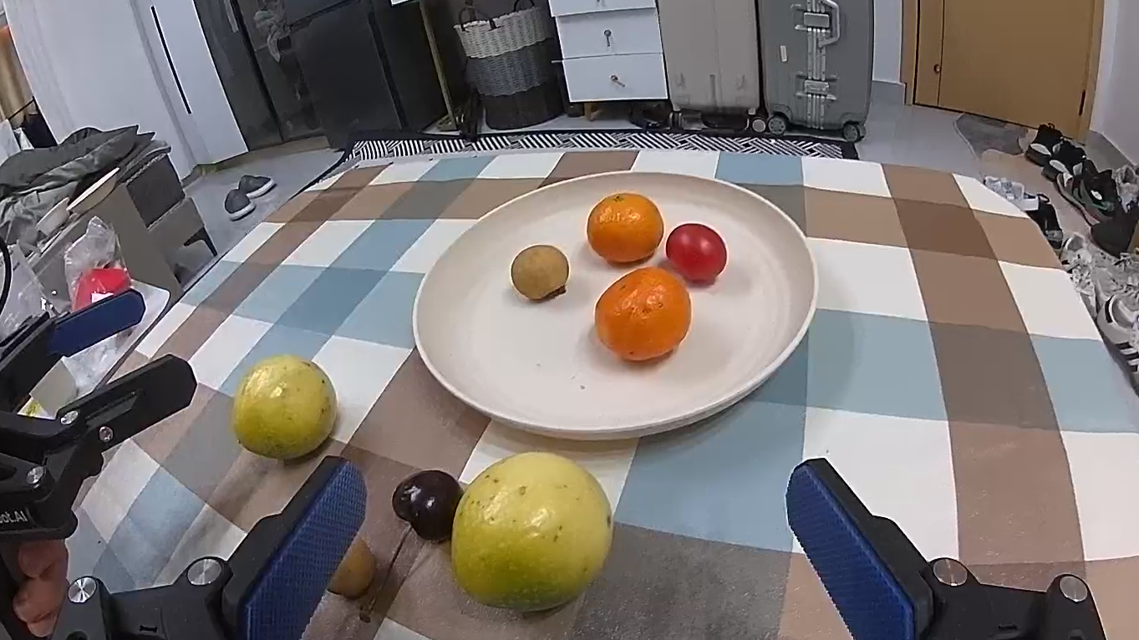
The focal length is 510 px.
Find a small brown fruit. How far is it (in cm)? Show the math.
Pixel: (541, 271)
Endpoints: (510, 282), (568, 263)
Size in pixels = √((568 - 510)² + (282 - 263)²) = 61 px
Actual size ≈ 3.2 cm
Distance from the camera = focal length × actual size / size in pixels = 510 × 3.2 / 61 = 26.8 cm
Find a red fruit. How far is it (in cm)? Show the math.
Pixel: (694, 251)
Endpoints: (672, 232), (721, 272)
Size in pixels = √((721 - 672)² + (272 - 232)²) = 63 px
Actual size ≈ 3.1 cm
Distance from the camera = focal length × actual size / size in pixels = 510 × 3.1 / 63 = 25.1 cm
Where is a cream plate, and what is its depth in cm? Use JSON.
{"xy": [468, 362], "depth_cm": 24.1}
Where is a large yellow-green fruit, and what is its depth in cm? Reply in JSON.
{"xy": [531, 531], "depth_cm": 13.1}
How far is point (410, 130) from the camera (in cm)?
195.3
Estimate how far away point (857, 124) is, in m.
1.313
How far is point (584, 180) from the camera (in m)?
0.318
